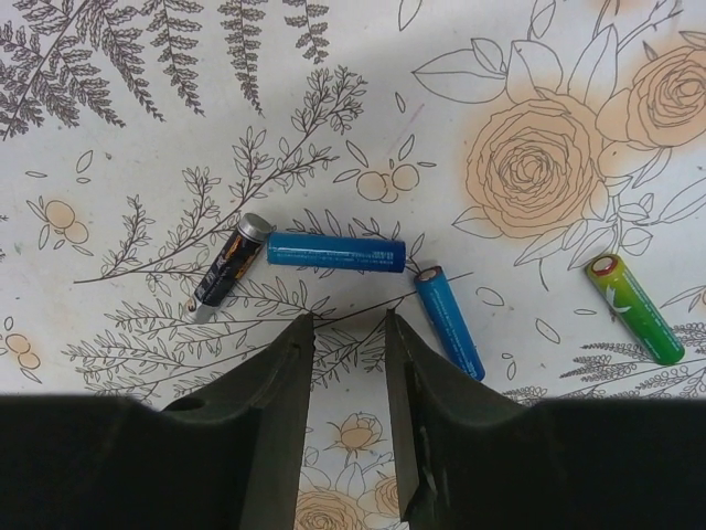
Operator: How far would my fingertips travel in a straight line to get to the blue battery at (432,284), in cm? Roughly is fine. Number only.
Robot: 3
